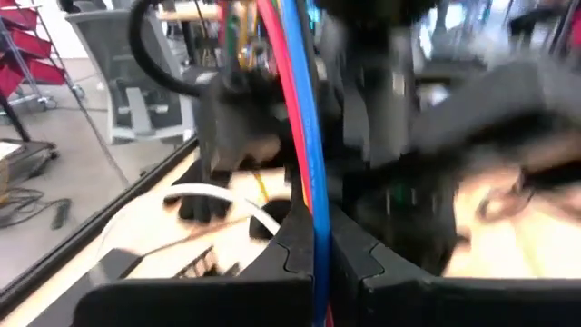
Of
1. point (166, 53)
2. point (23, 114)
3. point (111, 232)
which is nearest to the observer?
point (111, 232)

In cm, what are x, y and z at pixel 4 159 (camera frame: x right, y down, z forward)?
(-210.5, -5.1, 212.1)

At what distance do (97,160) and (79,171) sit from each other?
0.150 m

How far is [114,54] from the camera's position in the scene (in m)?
1.441

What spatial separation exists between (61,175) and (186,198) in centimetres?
229.7

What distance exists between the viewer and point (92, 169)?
7.233 feet

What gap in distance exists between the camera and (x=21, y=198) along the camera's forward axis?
1.965 metres

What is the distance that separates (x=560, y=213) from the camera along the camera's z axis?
1.252ft

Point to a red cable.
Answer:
(296, 119)

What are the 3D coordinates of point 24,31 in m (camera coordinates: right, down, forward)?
(-2.803, -1.412, 3.048)

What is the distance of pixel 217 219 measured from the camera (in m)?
0.437

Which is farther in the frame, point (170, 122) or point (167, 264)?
point (170, 122)

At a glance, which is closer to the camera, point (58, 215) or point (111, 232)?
point (111, 232)

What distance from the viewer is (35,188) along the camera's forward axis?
6.713ft

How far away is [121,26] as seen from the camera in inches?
53.58

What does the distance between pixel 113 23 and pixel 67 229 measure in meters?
1.172

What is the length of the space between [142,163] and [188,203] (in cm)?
195.4

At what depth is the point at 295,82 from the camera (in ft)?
0.267
